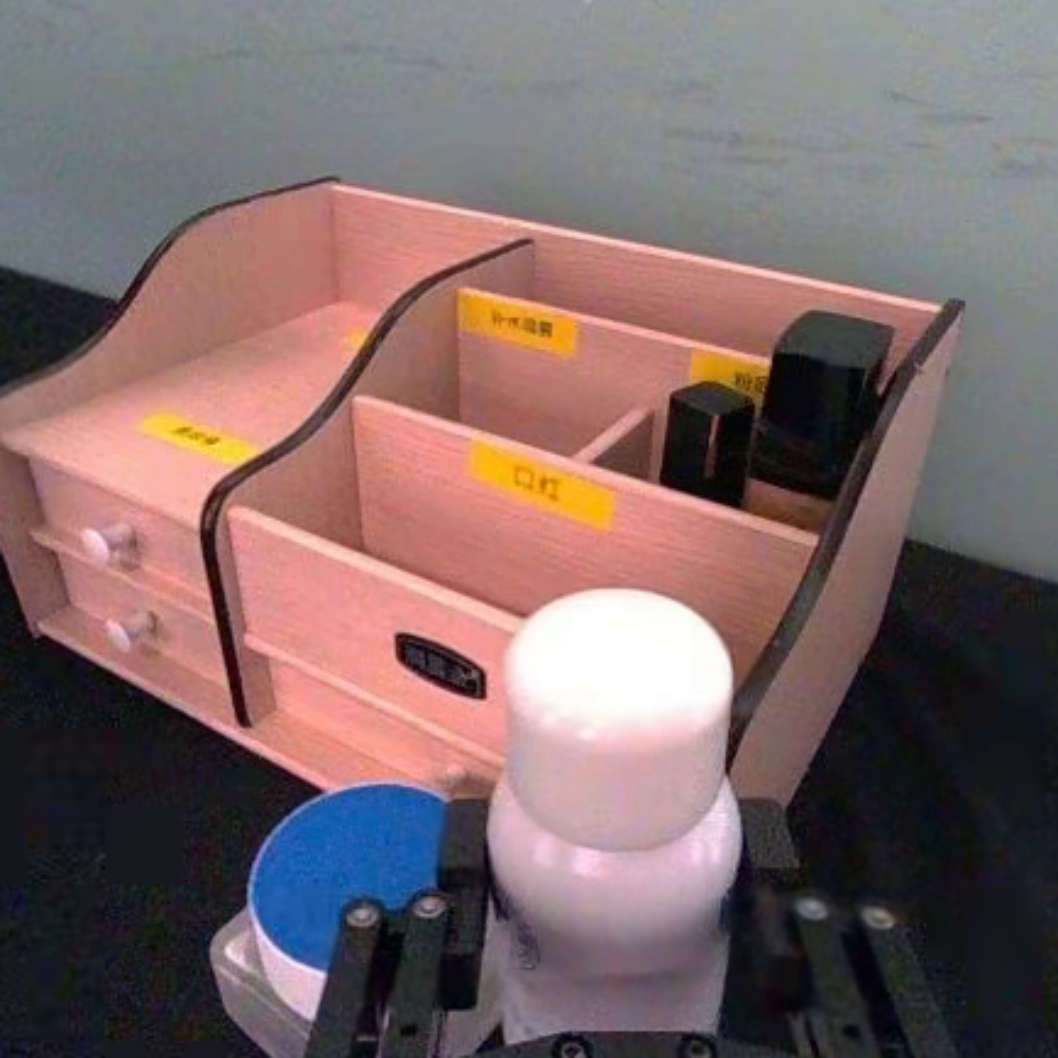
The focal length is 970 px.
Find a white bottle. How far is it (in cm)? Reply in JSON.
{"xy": [614, 827], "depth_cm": 13.3}
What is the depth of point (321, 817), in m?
0.231
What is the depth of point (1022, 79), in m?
0.358
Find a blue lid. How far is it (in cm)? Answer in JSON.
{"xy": [365, 839], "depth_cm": 22.5}
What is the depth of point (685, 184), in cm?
44.0
